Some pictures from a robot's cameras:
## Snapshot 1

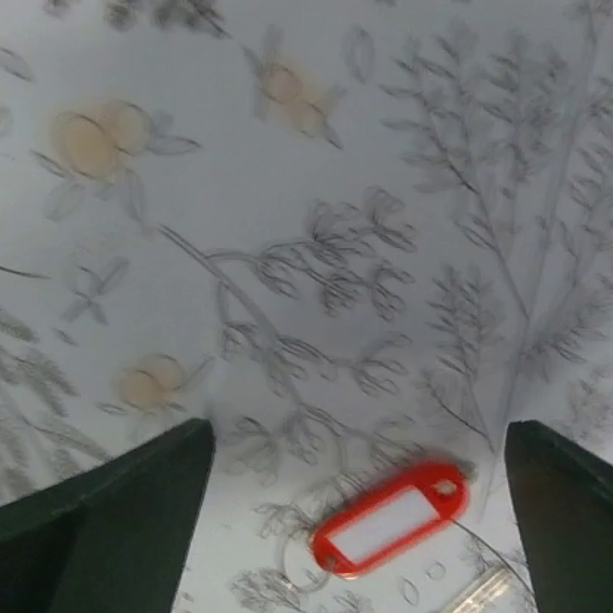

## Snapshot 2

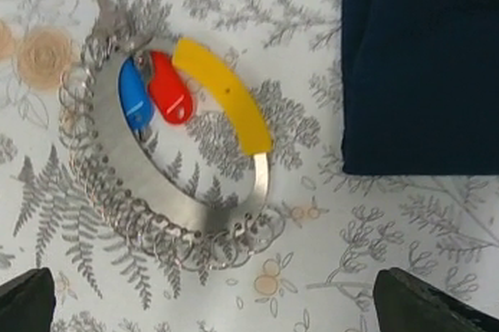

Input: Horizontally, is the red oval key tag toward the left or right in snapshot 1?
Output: right
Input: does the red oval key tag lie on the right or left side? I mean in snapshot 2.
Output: left
